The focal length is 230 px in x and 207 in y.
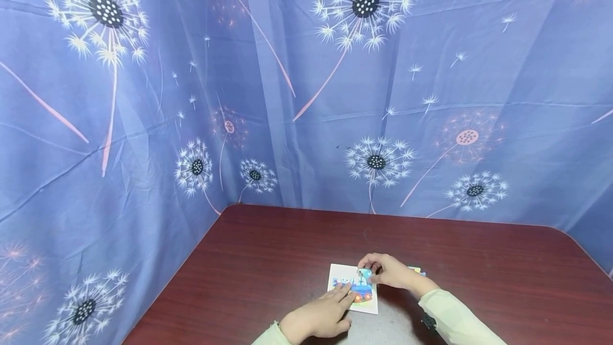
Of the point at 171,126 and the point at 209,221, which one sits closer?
the point at 171,126

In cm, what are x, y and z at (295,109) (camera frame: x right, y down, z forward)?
(-2.0, -17.3, 56.1)

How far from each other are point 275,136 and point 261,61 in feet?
0.66

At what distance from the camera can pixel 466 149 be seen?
1.766 ft

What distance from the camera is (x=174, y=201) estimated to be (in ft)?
1.79

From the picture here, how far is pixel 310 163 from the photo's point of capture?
65.2cm

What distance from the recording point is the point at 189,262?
0.63 meters

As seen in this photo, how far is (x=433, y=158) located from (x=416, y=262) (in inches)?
11.40

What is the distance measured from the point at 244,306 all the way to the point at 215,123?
0.54m

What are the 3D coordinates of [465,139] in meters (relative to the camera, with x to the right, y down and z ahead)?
(0.376, -0.086, 0.527)

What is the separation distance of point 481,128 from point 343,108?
30.9cm

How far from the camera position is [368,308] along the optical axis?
1.595 ft

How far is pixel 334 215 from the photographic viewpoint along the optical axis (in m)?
0.76

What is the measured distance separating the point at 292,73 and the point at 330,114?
0.13m

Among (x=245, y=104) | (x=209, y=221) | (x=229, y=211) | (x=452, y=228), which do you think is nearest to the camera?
(x=245, y=104)

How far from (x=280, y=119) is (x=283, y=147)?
88mm

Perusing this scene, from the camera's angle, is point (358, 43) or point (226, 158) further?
point (226, 158)

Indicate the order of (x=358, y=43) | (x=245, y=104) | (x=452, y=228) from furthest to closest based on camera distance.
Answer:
(x=452, y=228), (x=245, y=104), (x=358, y=43)

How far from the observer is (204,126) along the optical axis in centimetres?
65.3

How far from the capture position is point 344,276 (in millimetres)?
547

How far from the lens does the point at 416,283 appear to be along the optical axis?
428 millimetres

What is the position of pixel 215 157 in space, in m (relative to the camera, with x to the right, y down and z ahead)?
(-0.279, -0.053, 0.720)
